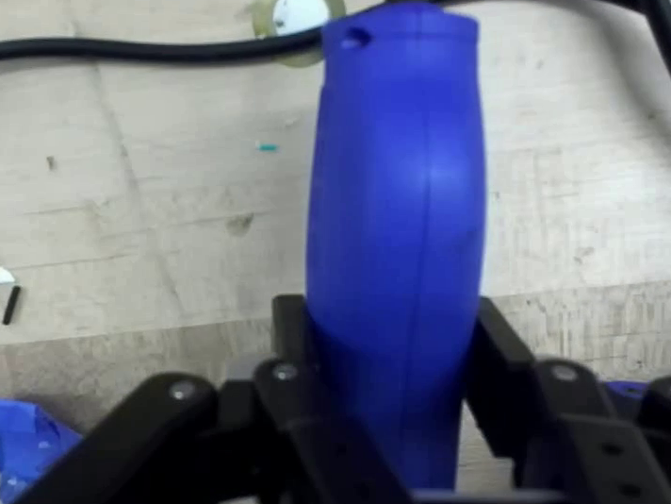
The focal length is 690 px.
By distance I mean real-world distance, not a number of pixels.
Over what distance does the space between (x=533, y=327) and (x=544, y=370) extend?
0.104m

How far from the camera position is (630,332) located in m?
0.236

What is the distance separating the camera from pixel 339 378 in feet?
0.478

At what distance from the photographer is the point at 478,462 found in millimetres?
248

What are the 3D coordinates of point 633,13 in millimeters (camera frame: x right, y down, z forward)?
(83, -67, 207)

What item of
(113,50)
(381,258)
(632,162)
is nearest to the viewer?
(381,258)

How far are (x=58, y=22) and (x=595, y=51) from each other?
155 millimetres

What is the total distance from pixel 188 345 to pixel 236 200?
0.053m

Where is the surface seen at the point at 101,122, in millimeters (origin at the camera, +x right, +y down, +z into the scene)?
(-72, -40, 206)

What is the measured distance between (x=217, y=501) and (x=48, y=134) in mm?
137

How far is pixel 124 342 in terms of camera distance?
0.227 metres

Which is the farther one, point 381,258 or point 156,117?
point 156,117

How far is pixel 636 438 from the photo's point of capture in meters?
0.106

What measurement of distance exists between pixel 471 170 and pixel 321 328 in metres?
0.044

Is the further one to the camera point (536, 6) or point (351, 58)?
point (536, 6)

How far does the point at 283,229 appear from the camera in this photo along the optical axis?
219mm

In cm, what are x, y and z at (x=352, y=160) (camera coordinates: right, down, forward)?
(0.3, -1.8, 13.9)

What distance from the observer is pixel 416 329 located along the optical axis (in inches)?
5.59

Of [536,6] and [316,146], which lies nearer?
[316,146]

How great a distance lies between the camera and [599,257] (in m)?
0.228

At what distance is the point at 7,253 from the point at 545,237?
0.566 feet

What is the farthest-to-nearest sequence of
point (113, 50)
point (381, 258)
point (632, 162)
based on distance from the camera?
point (632, 162) > point (113, 50) > point (381, 258)

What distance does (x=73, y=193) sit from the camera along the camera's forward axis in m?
0.212
